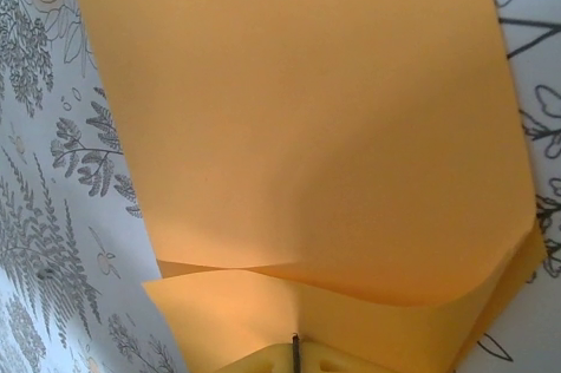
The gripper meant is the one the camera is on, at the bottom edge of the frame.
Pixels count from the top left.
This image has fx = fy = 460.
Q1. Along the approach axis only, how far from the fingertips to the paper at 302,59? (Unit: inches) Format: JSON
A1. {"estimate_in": 0.3}

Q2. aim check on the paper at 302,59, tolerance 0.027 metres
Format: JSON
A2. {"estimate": false}

